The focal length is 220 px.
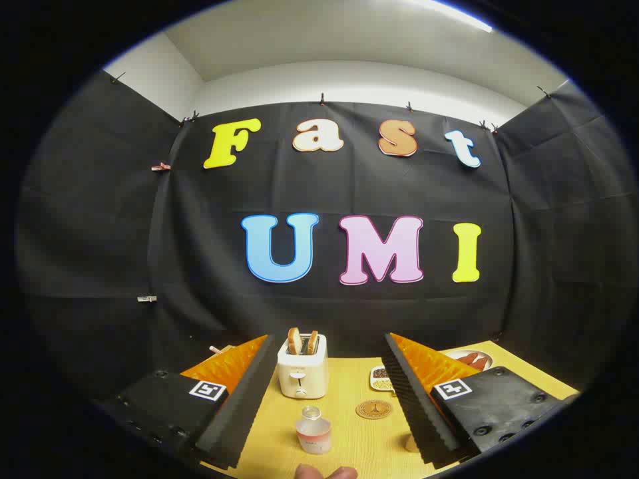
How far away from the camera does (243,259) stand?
833 millimetres

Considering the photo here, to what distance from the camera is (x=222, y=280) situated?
815 mm

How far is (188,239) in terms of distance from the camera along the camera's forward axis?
84.1 cm

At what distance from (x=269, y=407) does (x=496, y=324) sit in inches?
44.97

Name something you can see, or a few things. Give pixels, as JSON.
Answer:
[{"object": "bottle", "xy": [313, 431]}]

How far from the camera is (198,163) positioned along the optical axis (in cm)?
90.1

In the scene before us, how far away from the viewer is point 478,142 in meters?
0.94

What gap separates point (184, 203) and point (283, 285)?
0.64m

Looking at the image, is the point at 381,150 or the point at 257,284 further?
the point at 381,150

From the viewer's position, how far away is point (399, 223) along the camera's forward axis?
85.3 cm

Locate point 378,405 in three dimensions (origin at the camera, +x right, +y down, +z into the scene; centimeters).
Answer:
(14.3, 49.1, 38.7)

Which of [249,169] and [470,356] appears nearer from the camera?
[470,356]

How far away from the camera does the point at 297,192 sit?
0.87m

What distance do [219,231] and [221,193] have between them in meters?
0.19

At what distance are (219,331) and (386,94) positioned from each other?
173.0 cm

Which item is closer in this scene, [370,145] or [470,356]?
[470,356]

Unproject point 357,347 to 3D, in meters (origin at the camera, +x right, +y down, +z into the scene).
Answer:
(0.150, 0.505, 0.778)

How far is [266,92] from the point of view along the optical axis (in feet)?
3.35
